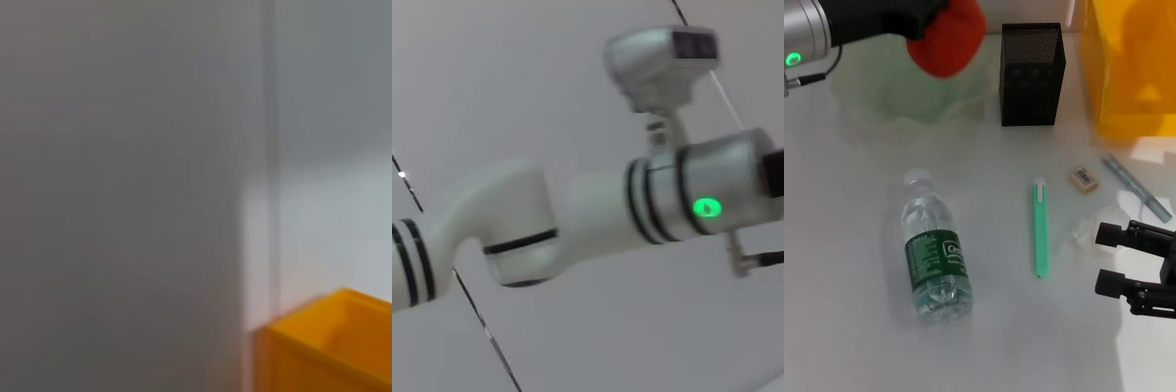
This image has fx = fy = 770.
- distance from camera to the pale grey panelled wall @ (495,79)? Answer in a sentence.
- From where the picture was taken, the pale grey panelled wall @ (495,79) is about 0.918 m away.
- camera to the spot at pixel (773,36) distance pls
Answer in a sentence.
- Measured from the camera, the spot at pixel (773,36) is 0.876 m away.
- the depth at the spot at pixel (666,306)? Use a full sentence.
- The camera's distance to the spot at pixel (666,306) comes out to 0.937 m.
